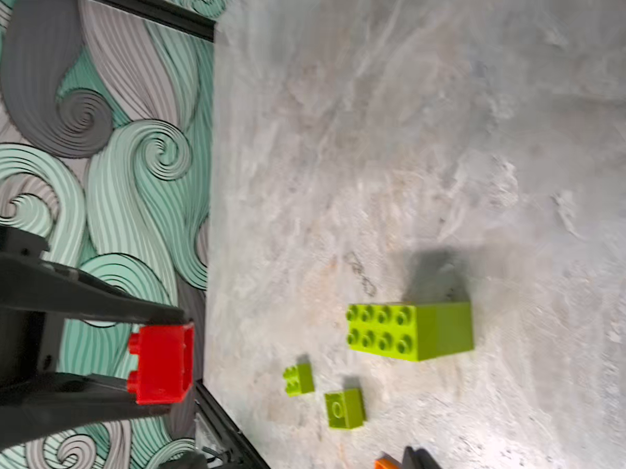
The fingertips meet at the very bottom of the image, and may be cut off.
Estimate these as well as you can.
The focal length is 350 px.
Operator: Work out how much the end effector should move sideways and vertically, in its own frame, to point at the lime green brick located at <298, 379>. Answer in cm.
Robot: right 0.1 centimetres, down 18.9 centimetres
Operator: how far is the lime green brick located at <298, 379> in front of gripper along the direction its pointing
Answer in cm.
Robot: 23.5 centimetres
